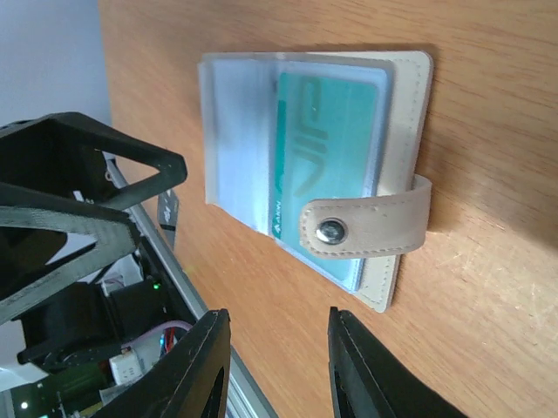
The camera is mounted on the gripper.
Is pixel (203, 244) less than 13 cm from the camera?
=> no
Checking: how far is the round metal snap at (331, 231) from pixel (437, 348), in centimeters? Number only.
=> 7.1
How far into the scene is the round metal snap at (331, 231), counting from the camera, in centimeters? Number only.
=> 10.9
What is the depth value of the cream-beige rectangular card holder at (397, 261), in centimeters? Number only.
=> 13.7
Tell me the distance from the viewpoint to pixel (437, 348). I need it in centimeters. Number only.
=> 13.4
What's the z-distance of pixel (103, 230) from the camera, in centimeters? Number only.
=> 13.2
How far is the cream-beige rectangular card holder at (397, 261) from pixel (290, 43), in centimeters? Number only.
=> 11.1
